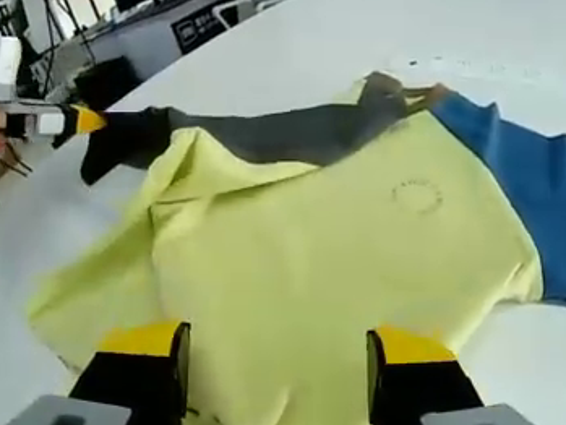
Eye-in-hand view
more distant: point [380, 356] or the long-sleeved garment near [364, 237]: long-sleeved garment near [364, 237]
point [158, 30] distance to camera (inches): 70
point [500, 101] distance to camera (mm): 260
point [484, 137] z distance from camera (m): 0.22
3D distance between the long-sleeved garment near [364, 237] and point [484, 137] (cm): 13
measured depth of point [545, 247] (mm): 151
